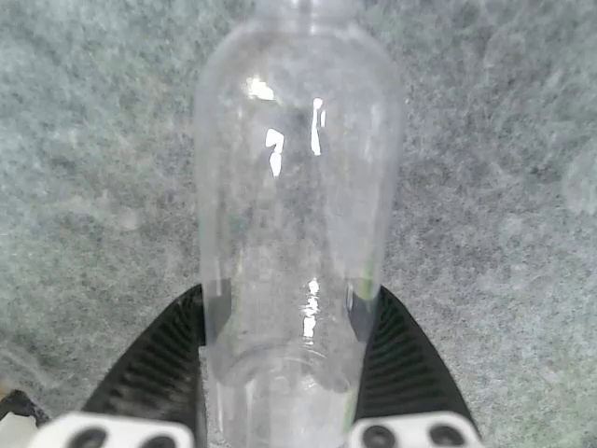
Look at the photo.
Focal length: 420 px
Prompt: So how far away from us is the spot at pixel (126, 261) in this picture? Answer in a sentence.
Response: As far as I can tell, the spot at pixel (126, 261) is 14.8 centimeters from the camera.

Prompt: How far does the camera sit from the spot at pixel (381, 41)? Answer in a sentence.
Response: The estimated depth of the spot at pixel (381, 41) from the camera is 12.9 centimeters.

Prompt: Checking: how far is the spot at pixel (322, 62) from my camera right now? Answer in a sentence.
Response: From the lens, the spot at pixel (322, 62) is about 12.0 centimeters away.

